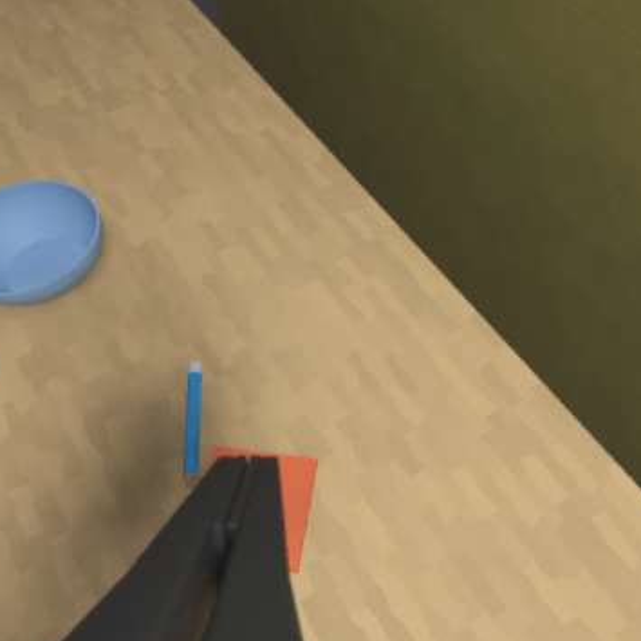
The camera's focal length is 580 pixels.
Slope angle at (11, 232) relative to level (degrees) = 51
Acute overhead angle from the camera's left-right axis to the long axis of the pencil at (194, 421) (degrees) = 85
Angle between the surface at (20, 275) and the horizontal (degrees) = 0
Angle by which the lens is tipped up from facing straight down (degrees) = 32
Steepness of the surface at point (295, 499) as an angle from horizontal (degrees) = 0
